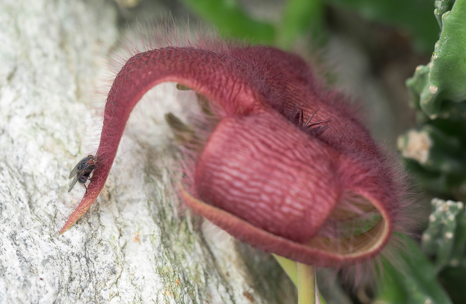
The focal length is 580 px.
In this picture, how far from the camera is the reddish purple flower (inches)? No need to be exact. Number only.
=> 4
